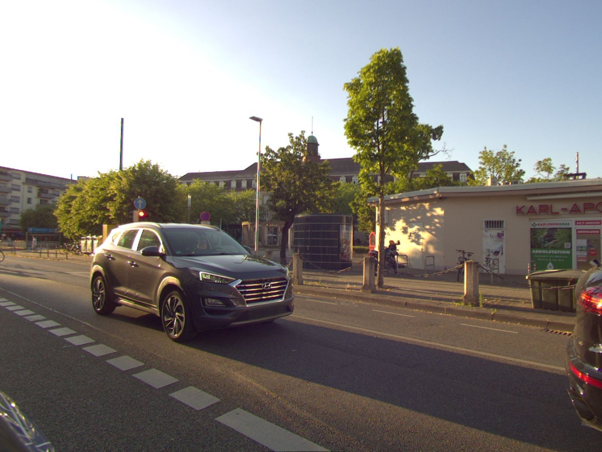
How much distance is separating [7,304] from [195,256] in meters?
5.32

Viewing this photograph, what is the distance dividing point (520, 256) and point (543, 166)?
26.1 metres

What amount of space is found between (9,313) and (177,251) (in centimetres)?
416

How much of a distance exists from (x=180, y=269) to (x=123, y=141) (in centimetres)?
2957

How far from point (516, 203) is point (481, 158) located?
18.0 m

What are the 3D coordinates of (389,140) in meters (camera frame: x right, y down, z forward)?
(2.51, -2.35, 10.57)

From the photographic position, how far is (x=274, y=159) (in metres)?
22.4

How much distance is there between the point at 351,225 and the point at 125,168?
23.3m

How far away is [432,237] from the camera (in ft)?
61.9

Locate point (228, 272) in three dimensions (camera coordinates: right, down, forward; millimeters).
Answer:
(-973, 607, 5066)

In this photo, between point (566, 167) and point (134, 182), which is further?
point (566, 167)

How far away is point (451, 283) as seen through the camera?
1306 centimetres

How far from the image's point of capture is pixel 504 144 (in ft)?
106

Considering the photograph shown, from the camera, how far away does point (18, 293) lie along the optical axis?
9676 mm

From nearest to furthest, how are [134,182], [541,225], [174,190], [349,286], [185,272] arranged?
[185,272] → [349,286] → [541,225] → [134,182] → [174,190]

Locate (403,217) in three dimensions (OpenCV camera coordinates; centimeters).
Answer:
(569, -45, 2073)

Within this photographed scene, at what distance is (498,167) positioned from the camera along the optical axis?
102 feet

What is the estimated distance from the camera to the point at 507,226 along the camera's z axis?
17004mm

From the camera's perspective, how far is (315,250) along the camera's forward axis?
18.2 m

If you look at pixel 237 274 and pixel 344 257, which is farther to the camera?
pixel 344 257

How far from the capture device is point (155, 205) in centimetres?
2797

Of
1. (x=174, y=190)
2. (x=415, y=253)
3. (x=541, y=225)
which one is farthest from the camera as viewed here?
(x=174, y=190)

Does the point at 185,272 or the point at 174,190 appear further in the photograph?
the point at 174,190
